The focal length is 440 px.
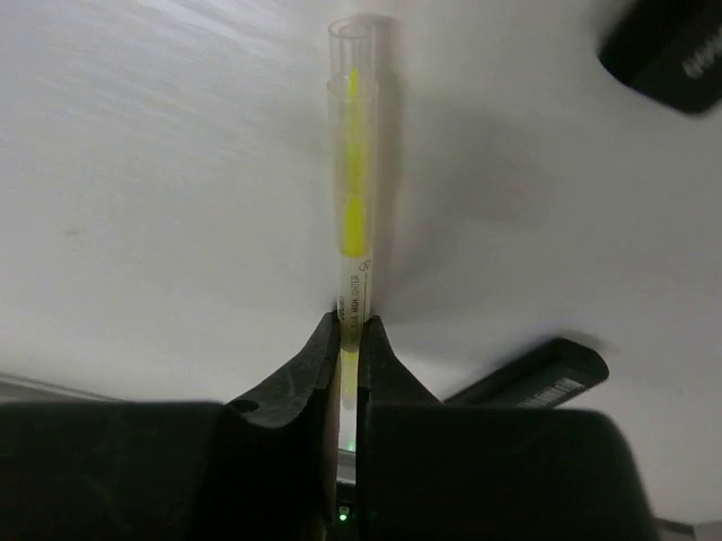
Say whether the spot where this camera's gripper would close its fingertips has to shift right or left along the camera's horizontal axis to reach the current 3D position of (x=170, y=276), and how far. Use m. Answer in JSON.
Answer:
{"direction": "left", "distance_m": 0.057}

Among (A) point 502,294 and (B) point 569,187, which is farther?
(A) point 502,294

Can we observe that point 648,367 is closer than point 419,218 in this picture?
No

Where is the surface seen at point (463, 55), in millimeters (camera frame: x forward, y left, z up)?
(79, -17, 38)

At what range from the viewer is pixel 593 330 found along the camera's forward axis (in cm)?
14.2

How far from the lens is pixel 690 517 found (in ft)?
1.015

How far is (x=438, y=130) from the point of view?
0.091 m

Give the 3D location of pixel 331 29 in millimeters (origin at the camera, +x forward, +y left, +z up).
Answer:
(76, 7, 41)

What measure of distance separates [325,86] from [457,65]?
2.5cm

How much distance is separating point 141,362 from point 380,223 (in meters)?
0.138

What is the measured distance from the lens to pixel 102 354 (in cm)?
18.8

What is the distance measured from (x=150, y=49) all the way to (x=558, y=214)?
9.4 centimetres

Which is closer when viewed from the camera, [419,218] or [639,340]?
[419,218]

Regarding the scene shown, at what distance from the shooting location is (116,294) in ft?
0.493

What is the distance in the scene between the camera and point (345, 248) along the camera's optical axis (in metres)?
0.115

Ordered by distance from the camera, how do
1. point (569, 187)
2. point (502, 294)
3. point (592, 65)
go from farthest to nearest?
1. point (502, 294)
2. point (569, 187)
3. point (592, 65)

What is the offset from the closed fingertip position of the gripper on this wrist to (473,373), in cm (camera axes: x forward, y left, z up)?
(2.2, -4.5, -2.2)

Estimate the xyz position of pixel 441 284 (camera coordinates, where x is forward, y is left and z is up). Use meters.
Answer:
(0.130, -0.021, -0.005)

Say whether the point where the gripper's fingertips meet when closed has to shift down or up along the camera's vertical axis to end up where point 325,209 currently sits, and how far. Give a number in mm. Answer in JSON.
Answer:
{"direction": "up", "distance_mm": 34}

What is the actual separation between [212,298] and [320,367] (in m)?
0.067

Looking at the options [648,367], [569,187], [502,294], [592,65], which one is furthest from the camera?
[648,367]

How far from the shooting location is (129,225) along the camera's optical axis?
12.2 centimetres

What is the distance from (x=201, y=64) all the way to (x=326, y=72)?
0.080 feet

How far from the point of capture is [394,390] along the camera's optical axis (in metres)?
0.083

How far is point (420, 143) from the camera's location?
0.308 ft

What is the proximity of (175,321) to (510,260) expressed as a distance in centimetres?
11.8

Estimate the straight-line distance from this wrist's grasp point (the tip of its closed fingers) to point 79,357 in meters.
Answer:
0.132
